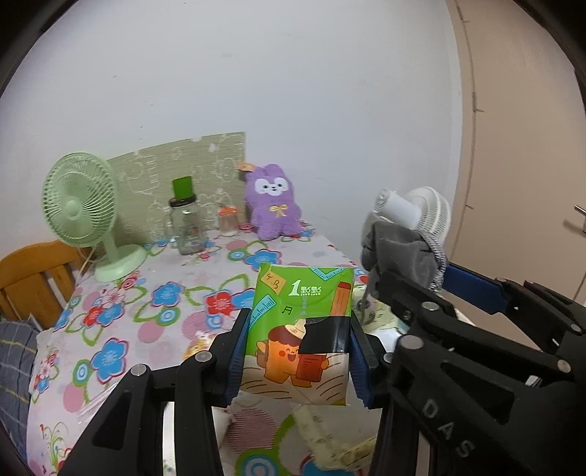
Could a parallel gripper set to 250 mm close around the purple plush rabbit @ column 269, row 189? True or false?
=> True.
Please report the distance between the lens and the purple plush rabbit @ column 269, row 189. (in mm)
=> 572
